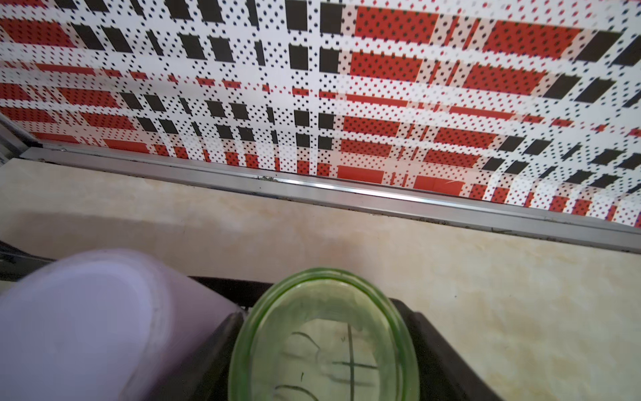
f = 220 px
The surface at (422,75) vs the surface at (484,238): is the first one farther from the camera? no
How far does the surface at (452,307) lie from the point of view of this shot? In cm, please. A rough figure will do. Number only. 23
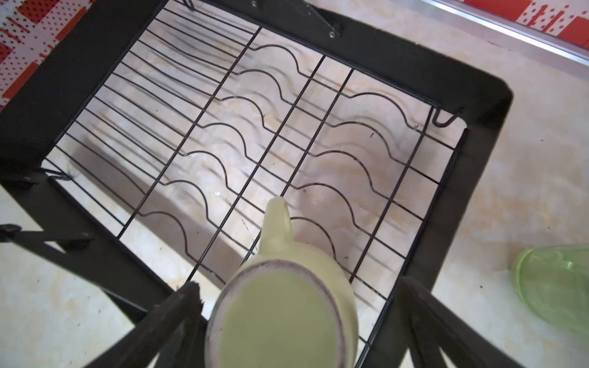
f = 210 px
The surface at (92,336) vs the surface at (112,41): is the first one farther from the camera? no
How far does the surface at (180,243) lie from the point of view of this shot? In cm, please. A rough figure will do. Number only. 22
